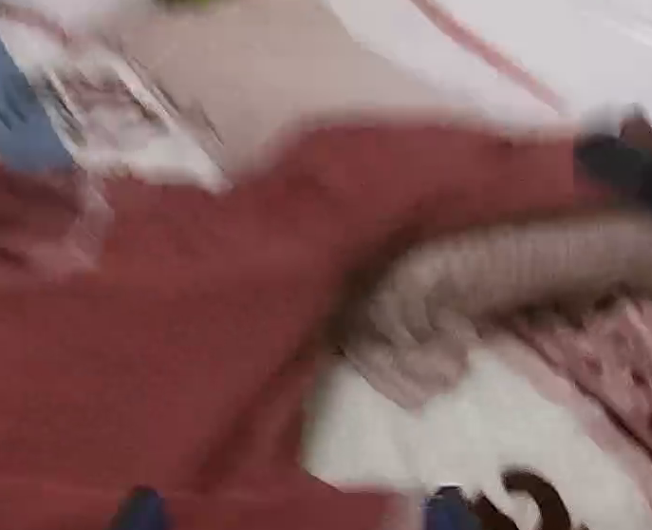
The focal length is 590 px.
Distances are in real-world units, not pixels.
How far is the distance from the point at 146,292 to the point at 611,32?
647mm

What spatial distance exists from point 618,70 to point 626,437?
1.668ft

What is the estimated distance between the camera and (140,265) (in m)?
0.305

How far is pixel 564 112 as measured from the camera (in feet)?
2.197

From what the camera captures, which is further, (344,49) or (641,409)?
(344,49)

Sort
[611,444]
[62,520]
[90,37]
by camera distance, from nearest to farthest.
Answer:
1. [62,520]
2. [611,444]
3. [90,37]

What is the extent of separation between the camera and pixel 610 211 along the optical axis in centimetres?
39.5

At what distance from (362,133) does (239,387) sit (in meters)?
0.205

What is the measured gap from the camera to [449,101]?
54.7 cm

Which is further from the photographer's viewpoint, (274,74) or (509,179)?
(274,74)

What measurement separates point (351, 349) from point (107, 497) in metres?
0.169

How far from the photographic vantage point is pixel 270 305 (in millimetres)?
268

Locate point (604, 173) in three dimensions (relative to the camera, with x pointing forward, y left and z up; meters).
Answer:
(0.145, -0.075, 0.027)

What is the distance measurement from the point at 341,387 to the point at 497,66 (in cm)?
58.6

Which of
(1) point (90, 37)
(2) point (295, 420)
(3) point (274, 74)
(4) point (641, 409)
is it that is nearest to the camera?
(2) point (295, 420)

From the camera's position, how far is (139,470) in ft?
0.609

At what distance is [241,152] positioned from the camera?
0.441m

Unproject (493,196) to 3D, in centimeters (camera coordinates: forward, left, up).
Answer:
(33.7, -9.9, 4.3)

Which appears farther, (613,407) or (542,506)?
(613,407)

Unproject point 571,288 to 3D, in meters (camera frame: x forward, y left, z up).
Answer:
(0.397, -0.179, -0.013)

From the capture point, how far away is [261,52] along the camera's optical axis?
0.574m

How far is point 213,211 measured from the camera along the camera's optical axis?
14.78 inches

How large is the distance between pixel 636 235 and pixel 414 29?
44.7 cm
